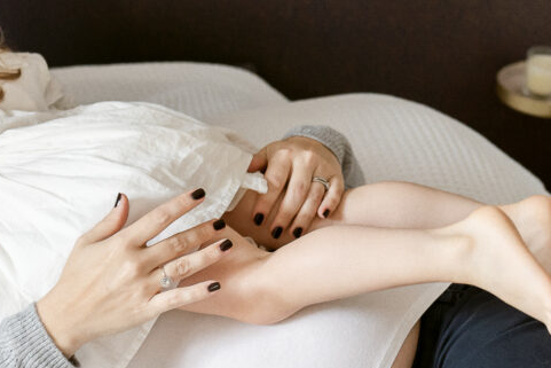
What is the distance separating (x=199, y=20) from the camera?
207 cm

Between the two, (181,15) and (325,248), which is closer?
(325,248)

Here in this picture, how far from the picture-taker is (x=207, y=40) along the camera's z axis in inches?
82.4

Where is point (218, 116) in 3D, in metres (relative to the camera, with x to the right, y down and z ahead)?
(-0.10, -0.12, 1.77)

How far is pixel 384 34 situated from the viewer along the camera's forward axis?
7.05 feet

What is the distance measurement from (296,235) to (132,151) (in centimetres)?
24

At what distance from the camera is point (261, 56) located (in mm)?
2132

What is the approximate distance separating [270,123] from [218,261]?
57 centimetres

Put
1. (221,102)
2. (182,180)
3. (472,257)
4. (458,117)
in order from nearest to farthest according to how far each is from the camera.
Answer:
(472,257), (182,180), (221,102), (458,117)

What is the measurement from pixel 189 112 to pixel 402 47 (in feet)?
1.96

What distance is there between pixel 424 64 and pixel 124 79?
27.3 inches

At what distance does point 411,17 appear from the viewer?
2.14 meters

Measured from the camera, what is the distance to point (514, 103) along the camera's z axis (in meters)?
2.06

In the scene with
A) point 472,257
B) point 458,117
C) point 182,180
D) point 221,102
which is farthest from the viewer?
point 458,117

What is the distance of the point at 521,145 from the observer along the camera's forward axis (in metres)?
2.32

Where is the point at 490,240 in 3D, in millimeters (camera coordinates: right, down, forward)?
(208, 54, 984)

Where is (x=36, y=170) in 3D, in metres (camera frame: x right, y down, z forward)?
(-0.29, -0.02, 1.22)

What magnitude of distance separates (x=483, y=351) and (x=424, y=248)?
6.8 inches

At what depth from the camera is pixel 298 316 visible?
1.13m

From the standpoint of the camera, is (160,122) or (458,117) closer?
(160,122)

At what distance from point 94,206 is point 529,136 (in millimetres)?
1407

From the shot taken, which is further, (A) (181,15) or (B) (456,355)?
(A) (181,15)

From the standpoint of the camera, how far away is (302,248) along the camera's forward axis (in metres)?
1.10
